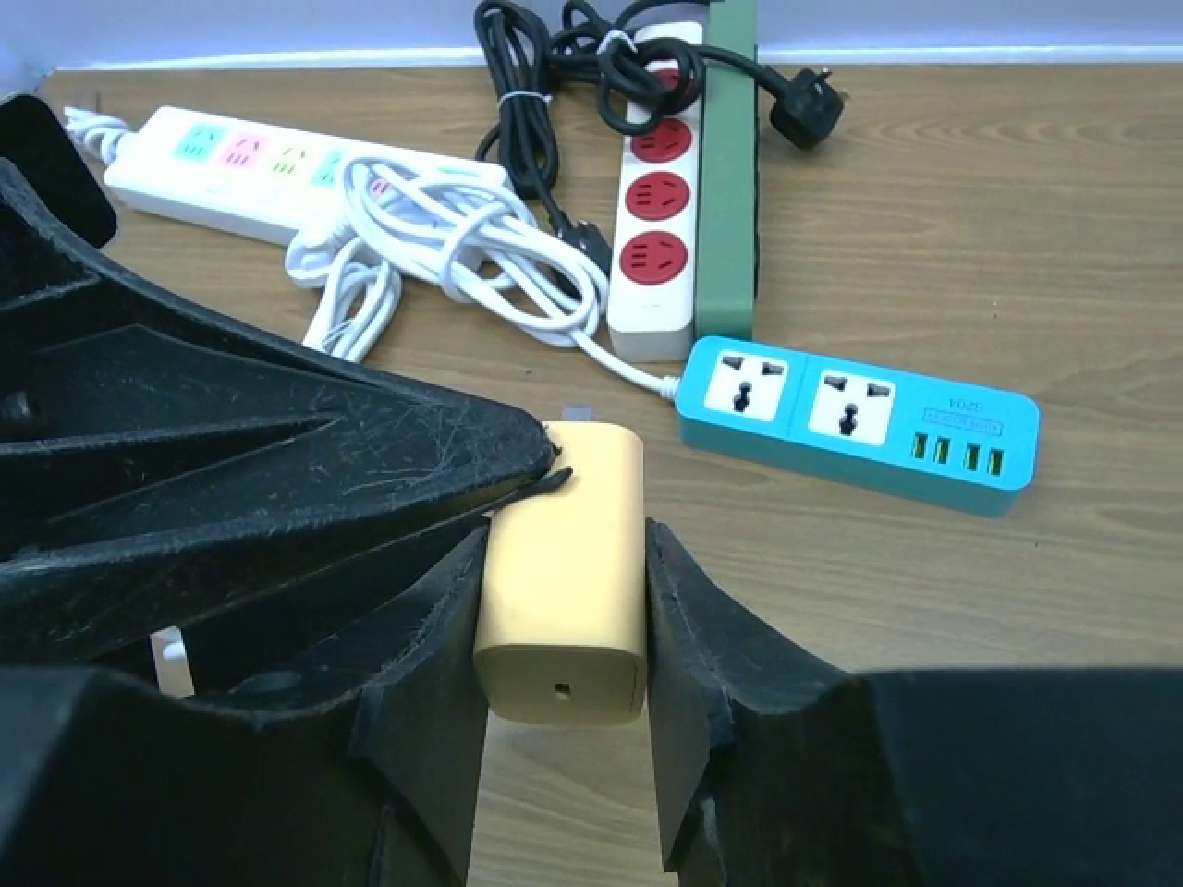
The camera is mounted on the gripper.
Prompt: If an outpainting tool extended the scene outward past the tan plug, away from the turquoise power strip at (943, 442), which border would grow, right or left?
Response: left

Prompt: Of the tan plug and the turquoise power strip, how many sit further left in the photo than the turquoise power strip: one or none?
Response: one

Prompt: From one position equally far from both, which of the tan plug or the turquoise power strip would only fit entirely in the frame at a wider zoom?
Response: the turquoise power strip

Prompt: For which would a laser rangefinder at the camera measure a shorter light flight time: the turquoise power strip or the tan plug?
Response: the tan plug

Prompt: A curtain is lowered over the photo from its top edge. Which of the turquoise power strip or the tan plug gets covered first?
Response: the turquoise power strip

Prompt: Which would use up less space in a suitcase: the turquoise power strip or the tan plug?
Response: the tan plug

